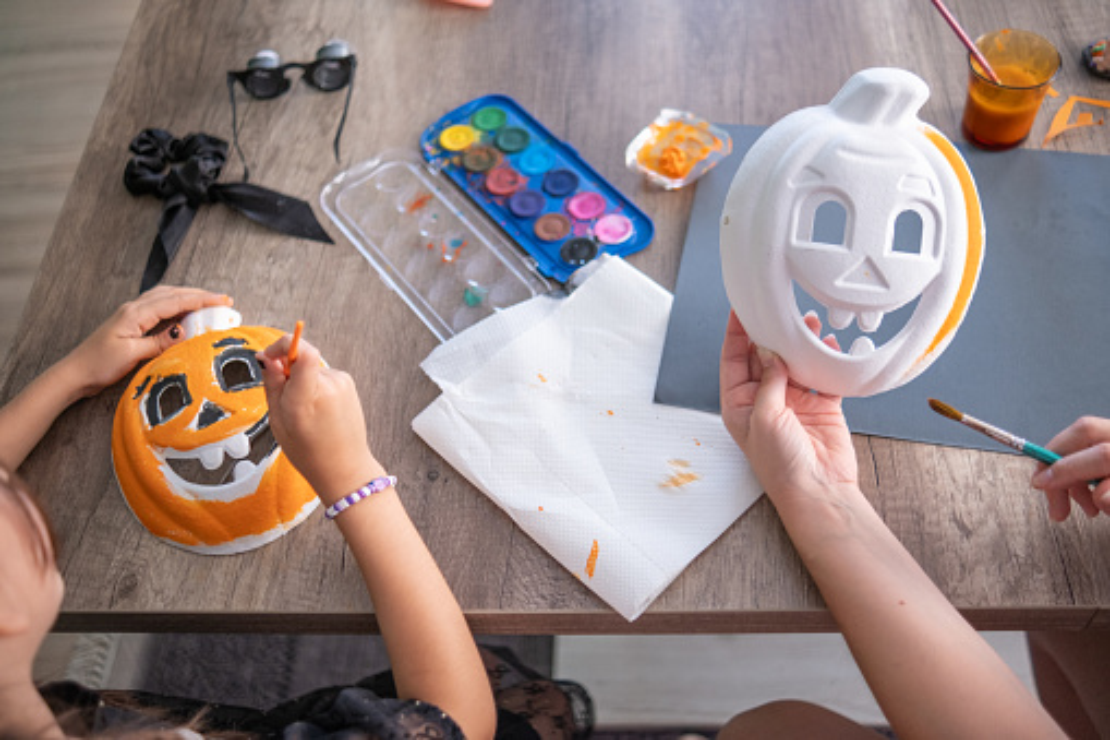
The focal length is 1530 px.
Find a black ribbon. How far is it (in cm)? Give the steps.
Position in the image: (199, 188)
Edge pixels: (125, 171), (330, 239)
Apparent size = sqrt((330 - 125)^2 + (239 - 171)^2) = 216 px
True size ≈ 17.1 cm
Distance = focal length * true size / apparent size = 1530 * 17.1 / 216 = 121.1 cm
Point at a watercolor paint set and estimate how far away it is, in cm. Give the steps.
Position in the image: (483, 215)
Edge pixels: (334, 219), (644, 215)
Apparent size = sqrt((644 - 334)^2 + (219 - 215)^2) = 310 px
True size ≈ 24.6 cm
Distance = focal length * true size / apparent size = 1530 * 24.6 / 310 = 121.4 cm
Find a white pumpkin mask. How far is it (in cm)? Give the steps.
Position in the image: (855, 234)
Edge pixels: (838, 391), (877, 68)
Apparent size = sqrt((877 - 838)^2 + (391 - 68)^2) = 325 px
True size ≈ 21.1 cm
Distance = focal length * true size / apparent size = 1530 * 21.1 / 325 = 99.3 cm
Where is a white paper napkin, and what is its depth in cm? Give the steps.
Position in the image: (587, 437)
Edge pixels: (491, 319), (692, 559)
Apparent size = sqrt((692 - 491)^2 + (559 - 319)^2) = 313 px
True size ≈ 22.4 cm
Distance = focal length * true size / apparent size = 1530 * 22.4 / 313 = 109.5 cm
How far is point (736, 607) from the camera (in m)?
1.021
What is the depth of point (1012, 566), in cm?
103.1
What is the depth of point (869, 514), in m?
1.039
